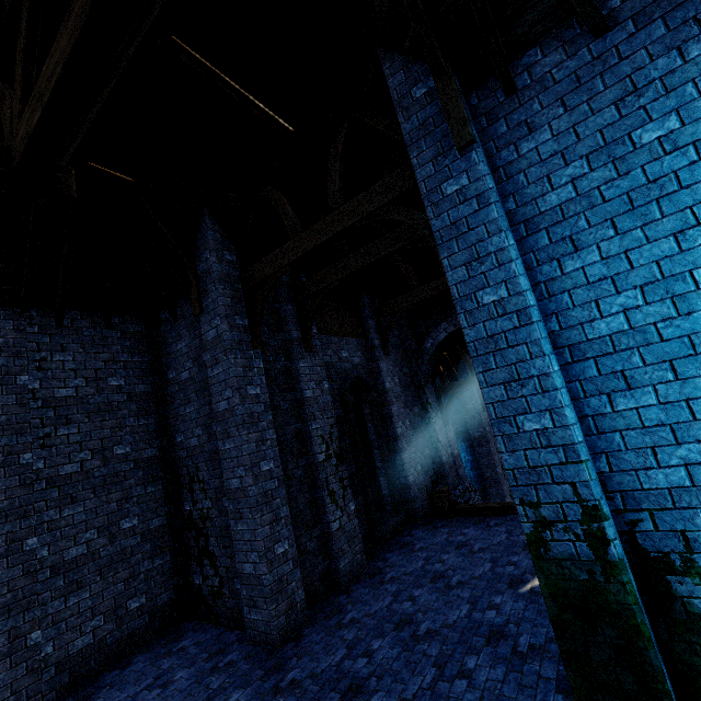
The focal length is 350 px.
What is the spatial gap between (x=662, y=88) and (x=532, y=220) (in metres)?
1.58

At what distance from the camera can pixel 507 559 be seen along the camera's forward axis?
280 inches

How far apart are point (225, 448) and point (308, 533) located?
2595 millimetres

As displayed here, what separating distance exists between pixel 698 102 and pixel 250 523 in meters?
8.07

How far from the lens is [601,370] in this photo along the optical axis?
3.69 metres

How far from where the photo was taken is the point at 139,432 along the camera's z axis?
820 cm

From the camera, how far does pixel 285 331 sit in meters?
8.65

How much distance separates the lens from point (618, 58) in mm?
3695

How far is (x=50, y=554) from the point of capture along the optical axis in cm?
641

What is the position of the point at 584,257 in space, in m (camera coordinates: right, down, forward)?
(2.54, -1.01, 3.81)

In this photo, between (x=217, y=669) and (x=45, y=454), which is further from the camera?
(x=45, y=454)

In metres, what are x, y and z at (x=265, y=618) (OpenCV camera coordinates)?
(-1.46, 4.60, 6.02)

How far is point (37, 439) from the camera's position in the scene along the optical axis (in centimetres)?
673

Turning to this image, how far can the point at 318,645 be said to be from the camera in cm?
572

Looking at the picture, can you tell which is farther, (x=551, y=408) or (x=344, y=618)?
(x=344, y=618)

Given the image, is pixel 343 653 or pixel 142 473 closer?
pixel 343 653

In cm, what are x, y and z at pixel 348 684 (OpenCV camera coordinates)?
(-2, 449, 472)

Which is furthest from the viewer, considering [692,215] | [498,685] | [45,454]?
[45,454]

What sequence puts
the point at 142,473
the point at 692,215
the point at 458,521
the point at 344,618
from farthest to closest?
the point at 458,521 > the point at 142,473 > the point at 344,618 > the point at 692,215

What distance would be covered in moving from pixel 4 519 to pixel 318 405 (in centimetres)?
596

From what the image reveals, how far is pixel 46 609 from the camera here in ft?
20.2

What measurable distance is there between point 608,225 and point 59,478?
9.72 m

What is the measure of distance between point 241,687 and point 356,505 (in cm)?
429
